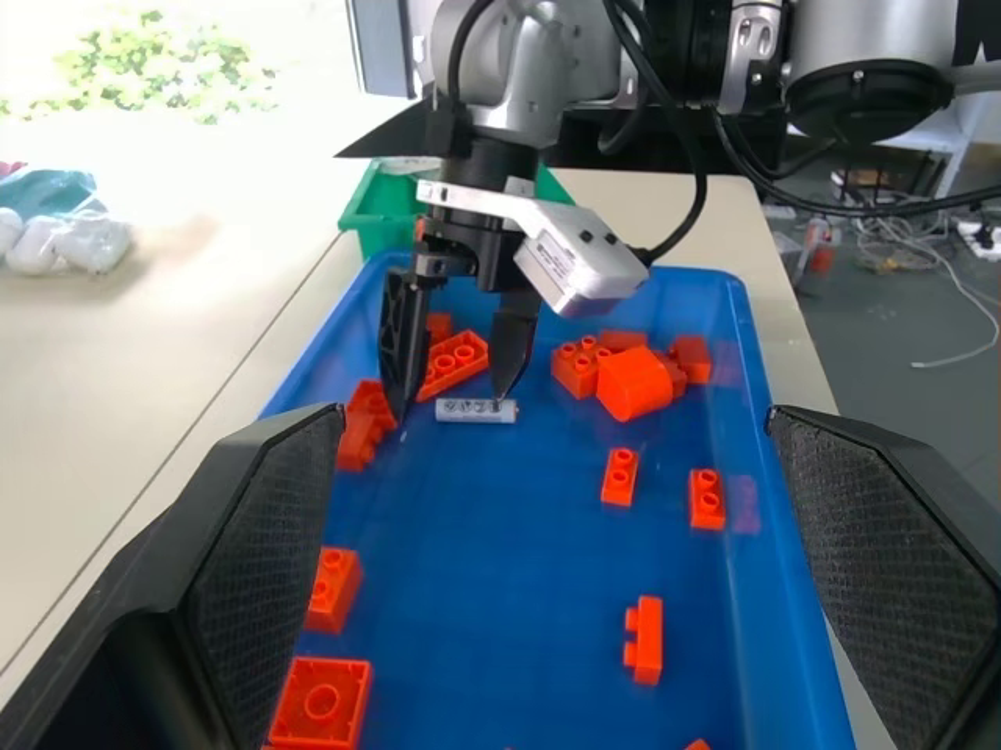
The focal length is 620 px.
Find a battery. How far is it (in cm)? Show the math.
Pixel: (449, 410)
Endpoints: (435, 410), (516, 410)
Apparent size = 516 - 435 = 81 px
Real size ≈ 4.6 cm
Depth = focal length × real size / apparent size = 620 × 4.6 / 81 = 35.2 cm
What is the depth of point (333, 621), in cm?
25.0
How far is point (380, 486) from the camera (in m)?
0.318
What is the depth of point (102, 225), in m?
0.516
